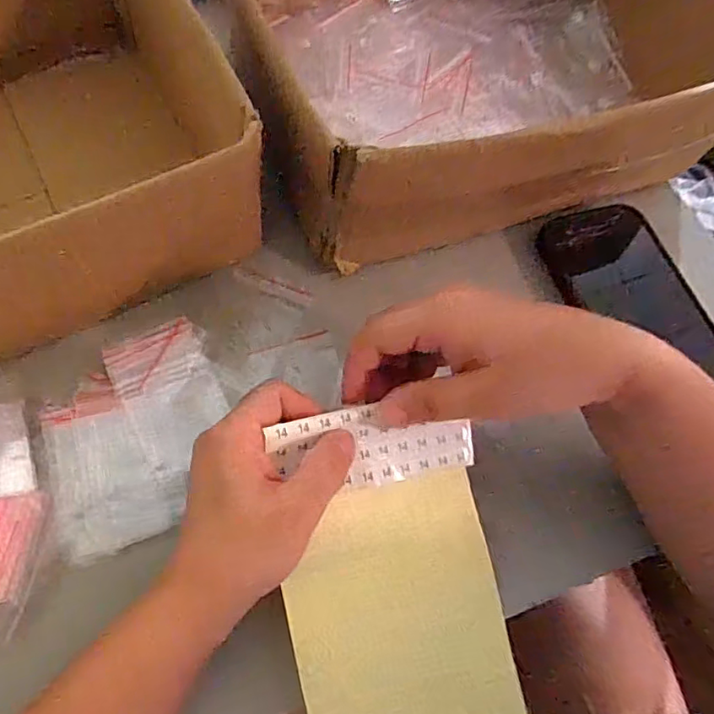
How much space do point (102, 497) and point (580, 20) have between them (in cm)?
54.8

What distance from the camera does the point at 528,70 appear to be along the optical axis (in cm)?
49.2

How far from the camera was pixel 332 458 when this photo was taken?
0.894ft

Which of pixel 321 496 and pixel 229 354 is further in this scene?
pixel 229 354

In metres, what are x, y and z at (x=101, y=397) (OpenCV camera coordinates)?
(-0.167, 0.027, 0.343)

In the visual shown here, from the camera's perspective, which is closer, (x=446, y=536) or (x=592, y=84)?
(x=446, y=536)

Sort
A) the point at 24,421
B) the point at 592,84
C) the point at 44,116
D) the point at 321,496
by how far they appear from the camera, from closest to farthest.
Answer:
the point at 321,496 → the point at 24,421 → the point at 44,116 → the point at 592,84

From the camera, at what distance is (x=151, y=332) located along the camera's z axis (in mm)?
366

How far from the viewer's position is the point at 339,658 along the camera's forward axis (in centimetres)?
29.9

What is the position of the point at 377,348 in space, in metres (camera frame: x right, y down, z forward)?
(0.008, -0.004, 0.291)

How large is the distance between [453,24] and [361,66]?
0.335 ft

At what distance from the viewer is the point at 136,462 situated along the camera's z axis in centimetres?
33.2

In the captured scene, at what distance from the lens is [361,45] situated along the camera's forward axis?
471mm

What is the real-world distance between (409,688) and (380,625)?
38mm

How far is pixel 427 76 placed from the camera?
0.464 metres

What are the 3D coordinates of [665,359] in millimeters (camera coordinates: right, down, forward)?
(146, 2, 298)

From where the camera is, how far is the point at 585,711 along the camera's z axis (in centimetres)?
47.4

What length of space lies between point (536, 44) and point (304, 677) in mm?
512

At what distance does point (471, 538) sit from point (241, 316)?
207mm

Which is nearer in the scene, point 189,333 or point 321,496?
point 321,496

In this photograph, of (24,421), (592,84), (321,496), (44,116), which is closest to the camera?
(321,496)

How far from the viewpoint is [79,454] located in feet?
1.063

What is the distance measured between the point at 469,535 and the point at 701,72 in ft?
1.307
